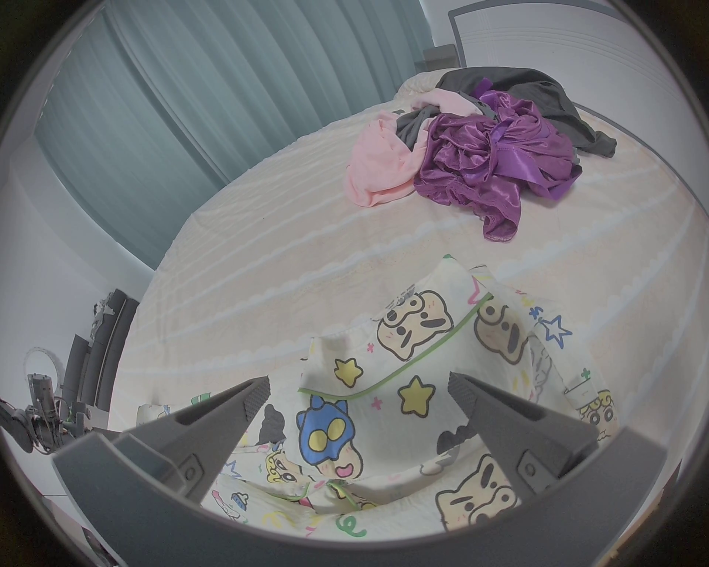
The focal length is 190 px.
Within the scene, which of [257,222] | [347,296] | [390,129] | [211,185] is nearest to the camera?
[347,296]

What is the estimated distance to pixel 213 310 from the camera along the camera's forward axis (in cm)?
27.0

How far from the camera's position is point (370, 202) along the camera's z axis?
253 millimetres

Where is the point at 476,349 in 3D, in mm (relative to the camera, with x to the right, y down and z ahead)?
(76, 40, 103)

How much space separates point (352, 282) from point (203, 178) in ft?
5.41

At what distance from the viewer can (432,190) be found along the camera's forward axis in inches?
8.13

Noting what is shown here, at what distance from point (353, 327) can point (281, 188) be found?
44.4 centimetres

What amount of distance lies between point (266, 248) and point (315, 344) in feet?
0.73

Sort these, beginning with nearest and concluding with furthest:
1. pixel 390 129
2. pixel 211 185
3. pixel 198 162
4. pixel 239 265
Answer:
pixel 390 129, pixel 239 265, pixel 198 162, pixel 211 185

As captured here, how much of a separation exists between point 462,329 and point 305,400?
11.2 cm

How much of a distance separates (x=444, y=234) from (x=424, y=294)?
0.271 feet

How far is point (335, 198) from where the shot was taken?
0.999 ft

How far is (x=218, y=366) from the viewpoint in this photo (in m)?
0.20

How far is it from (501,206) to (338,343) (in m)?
0.20

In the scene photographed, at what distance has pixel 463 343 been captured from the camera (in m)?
0.11

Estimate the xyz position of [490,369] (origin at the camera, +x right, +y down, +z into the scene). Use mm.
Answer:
(81, 51, 93)

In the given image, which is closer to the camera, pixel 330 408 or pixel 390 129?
pixel 330 408

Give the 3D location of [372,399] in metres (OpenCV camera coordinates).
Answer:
(0.012, 0.077, 0.116)

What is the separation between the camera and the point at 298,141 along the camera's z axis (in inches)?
32.23

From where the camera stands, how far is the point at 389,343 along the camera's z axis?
13.6 cm

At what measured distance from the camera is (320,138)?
64.7cm

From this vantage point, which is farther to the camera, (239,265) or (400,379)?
(239,265)

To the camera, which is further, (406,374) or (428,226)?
(428,226)
